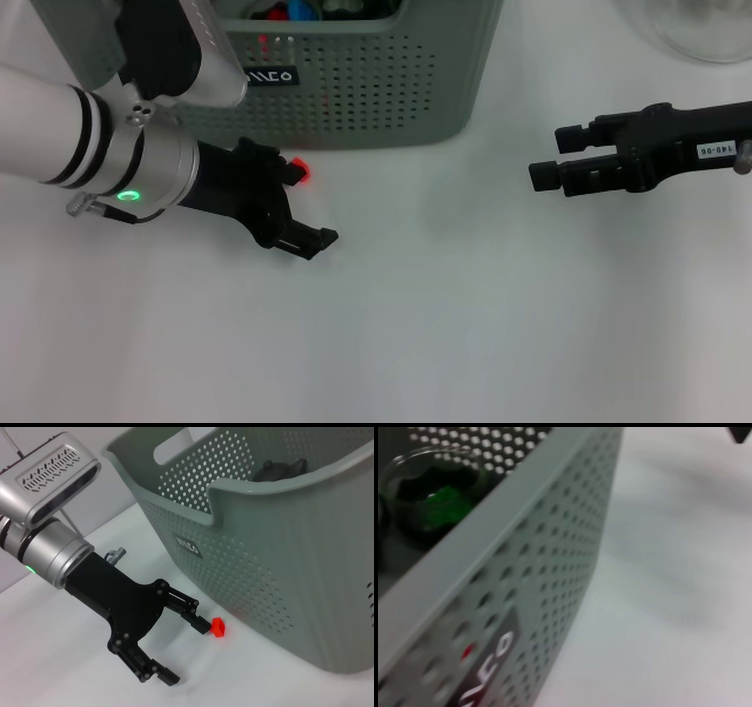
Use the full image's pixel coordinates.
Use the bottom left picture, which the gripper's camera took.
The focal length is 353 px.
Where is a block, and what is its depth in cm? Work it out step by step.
Position in the image: (217, 628)
Opposite edges: (217, 617), (217, 637)
Size in pixels = 637 - 617 = 20 px
Real size ≈ 2.2 cm
Distance from the camera = focal length · real size / size in pixels = 353 · 2.2 / 20 = 38.8 cm
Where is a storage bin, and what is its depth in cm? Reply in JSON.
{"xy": [304, 579], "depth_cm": 22.3}
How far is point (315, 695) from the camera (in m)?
0.297
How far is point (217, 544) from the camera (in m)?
0.286
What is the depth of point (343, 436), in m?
0.442
